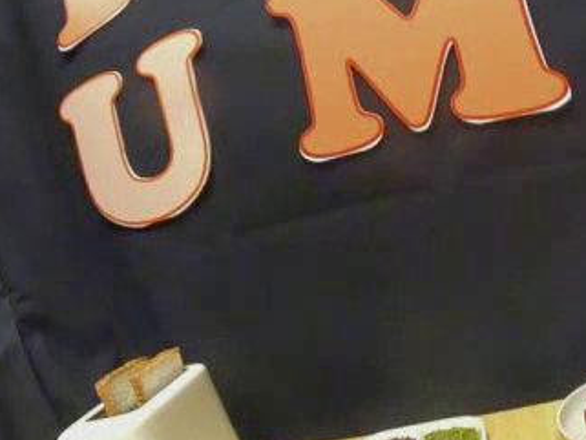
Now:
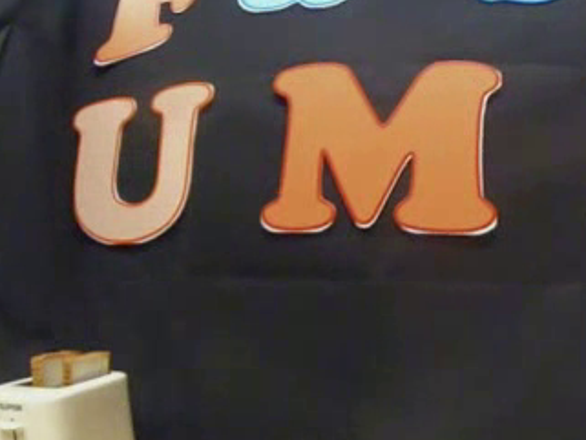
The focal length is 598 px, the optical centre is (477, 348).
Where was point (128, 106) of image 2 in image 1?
[113, 80]
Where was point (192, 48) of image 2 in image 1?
[161, 1]
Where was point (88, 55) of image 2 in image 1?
[50, 45]
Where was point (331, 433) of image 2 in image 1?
[446, 367]
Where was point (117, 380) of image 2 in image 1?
[196, 375]
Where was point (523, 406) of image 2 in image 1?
out of view
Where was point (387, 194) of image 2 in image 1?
[437, 88]
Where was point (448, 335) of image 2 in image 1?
[553, 234]
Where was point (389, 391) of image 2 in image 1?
[504, 310]
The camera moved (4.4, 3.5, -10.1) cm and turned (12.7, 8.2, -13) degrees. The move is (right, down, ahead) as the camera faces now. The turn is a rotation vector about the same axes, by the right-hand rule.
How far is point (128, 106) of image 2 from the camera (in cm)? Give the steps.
In image 1: (113, 80)
Lens distortion: too large to triangulate
Depth ≈ 79.5 cm
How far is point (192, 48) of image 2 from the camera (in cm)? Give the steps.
In image 1: (161, 1)
Lens distortion: too large to triangulate
Depth ≈ 79.3 cm
